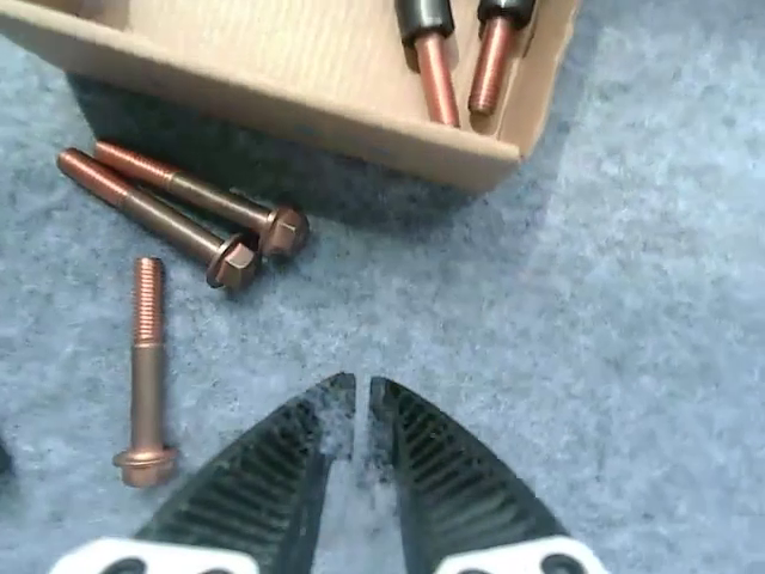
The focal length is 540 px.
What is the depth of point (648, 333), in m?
0.187
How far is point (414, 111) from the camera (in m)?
0.184
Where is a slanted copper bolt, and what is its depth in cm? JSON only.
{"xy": [232, 263], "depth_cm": 17.0}
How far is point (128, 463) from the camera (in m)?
0.173
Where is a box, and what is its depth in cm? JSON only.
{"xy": [319, 74], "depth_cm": 18.4}
